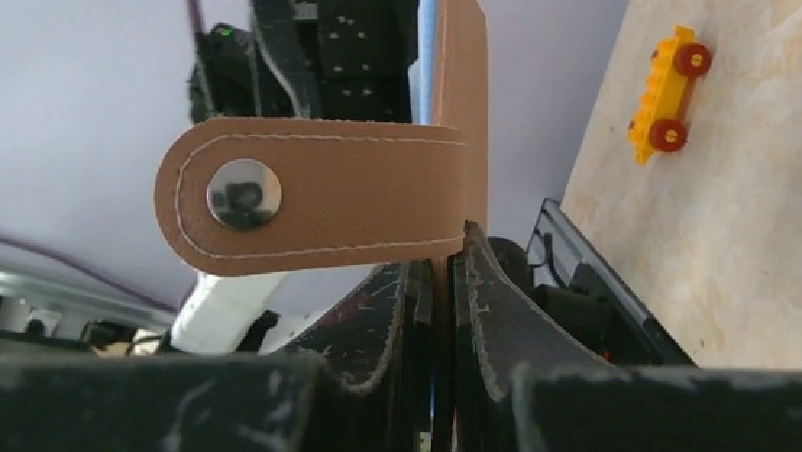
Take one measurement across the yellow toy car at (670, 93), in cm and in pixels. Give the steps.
Real size ≈ 10.9 cm
Endpoints: (650, 155), (691, 30)
Apparent size = √((691 − 650)² + (155 − 30)²) = 132 px
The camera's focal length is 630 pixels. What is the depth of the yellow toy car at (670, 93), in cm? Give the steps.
Depth = focal length × real size / apparent size = 630 × 10.9 / 132 = 52.0 cm
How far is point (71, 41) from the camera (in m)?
0.746
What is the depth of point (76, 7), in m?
0.739
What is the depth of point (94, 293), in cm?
79.3
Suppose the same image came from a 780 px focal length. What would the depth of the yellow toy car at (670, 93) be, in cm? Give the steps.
Depth = focal length × real size / apparent size = 780 × 10.9 / 132 = 64.4 cm
